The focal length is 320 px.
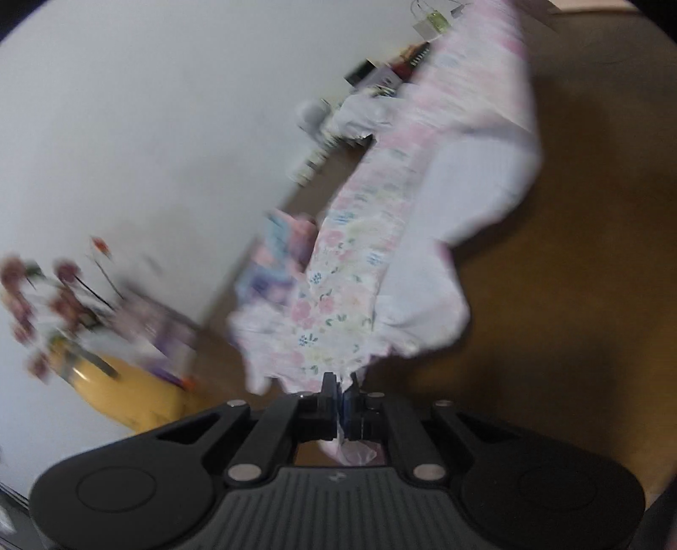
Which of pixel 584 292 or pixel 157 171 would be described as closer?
pixel 584 292

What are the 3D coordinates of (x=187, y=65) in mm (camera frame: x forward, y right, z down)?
(514, -355, -562)

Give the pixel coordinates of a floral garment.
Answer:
(339, 292)

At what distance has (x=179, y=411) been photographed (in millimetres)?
569

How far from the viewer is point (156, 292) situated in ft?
2.54

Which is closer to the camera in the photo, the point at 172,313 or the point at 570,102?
the point at 570,102

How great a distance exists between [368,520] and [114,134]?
2.872ft

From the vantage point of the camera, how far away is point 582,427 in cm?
10.2

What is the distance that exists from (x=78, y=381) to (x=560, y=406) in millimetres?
750

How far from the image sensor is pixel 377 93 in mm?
466

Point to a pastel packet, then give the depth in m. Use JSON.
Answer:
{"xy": [275, 254], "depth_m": 0.461}

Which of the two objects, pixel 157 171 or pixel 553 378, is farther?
pixel 157 171

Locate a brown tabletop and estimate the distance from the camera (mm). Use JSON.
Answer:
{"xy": [593, 254], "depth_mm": 132}

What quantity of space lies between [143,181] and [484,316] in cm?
79.3

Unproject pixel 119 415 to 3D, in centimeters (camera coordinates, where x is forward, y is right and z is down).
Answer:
(51.6, -46.3, 23.2)

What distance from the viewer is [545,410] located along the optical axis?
121 mm

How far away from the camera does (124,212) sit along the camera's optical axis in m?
0.65

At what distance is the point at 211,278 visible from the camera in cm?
80.2

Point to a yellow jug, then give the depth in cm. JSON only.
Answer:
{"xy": [127, 398], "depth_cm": 52.7}

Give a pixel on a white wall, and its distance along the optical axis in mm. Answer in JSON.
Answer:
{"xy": [148, 127], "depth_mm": 564}

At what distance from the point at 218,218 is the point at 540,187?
72.2 centimetres

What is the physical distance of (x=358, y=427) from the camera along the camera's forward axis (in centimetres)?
10.1
